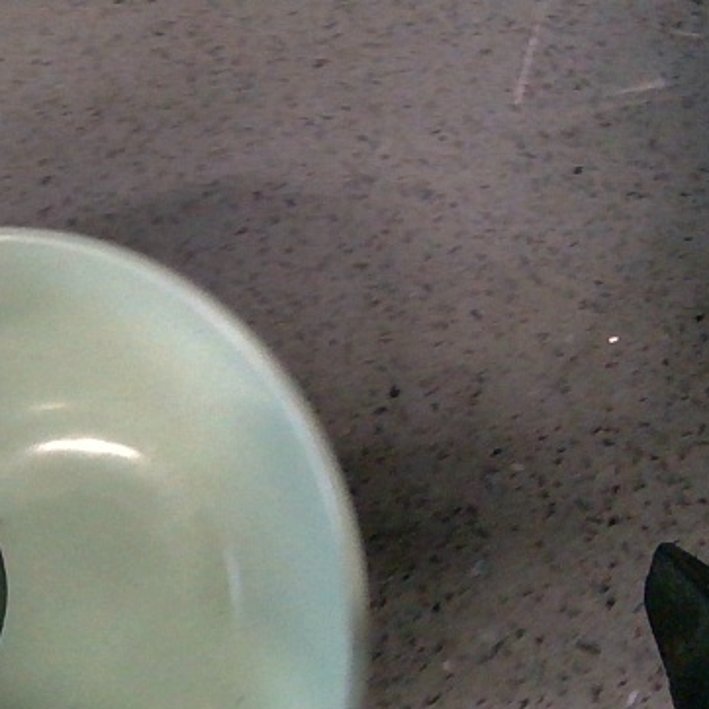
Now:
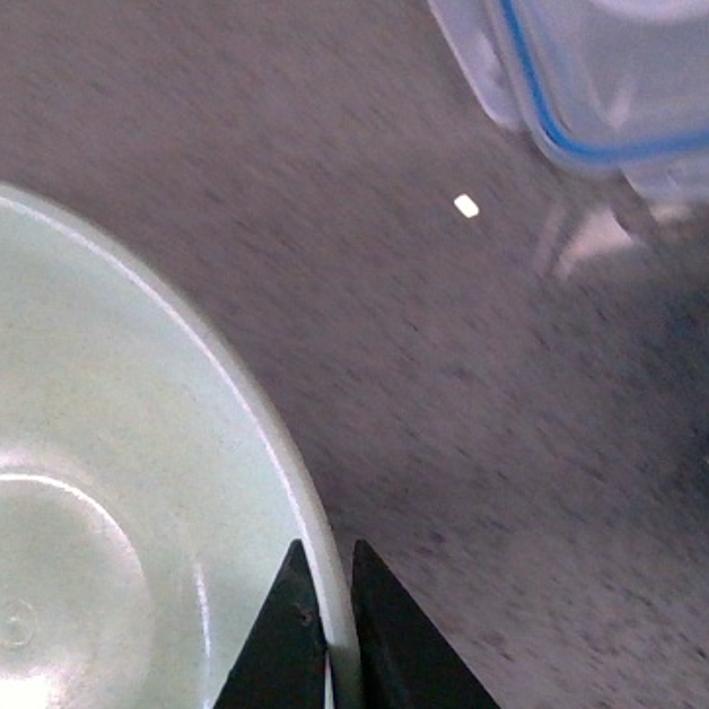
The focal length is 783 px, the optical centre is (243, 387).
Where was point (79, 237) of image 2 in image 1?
moved
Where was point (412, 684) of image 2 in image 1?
on the gripper
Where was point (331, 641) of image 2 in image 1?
on the gripper
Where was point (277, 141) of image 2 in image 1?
out of view
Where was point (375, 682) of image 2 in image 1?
on the gripper
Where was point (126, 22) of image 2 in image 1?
out of view
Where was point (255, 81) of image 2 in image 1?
out of view
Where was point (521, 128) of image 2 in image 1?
out of view
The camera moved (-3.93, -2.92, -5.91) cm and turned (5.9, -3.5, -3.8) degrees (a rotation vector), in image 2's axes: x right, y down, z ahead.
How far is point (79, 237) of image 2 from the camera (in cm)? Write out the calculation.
Same point in image 1: it moved, so can't triangulate
Depth ≈ 8.5 cm
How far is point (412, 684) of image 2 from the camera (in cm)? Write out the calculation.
Same point in image 1: it moves with the camera, so can't triangulate
Depth ≈ 7.3 cm
